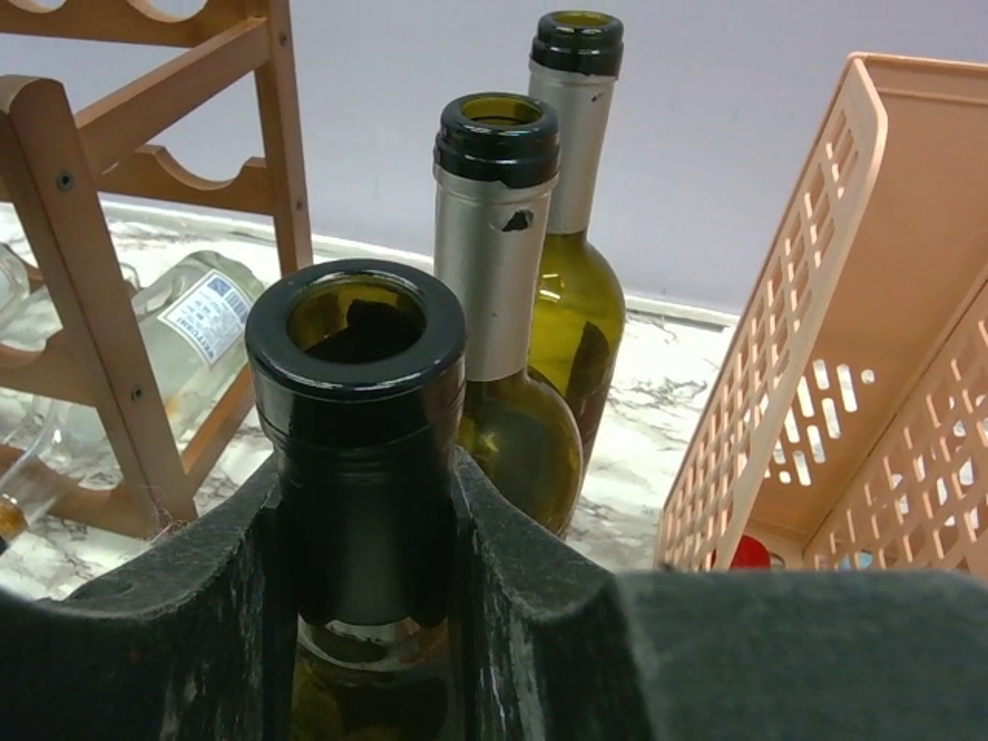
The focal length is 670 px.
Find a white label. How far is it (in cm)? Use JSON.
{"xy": [204, 315], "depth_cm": 45.4}
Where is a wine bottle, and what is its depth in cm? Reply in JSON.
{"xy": [496, 142], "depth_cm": 14.5}
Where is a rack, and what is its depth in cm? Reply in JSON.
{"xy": [19, 150], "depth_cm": 23.5}
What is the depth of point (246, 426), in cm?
47.9
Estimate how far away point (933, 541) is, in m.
0.266
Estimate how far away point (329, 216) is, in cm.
68.1
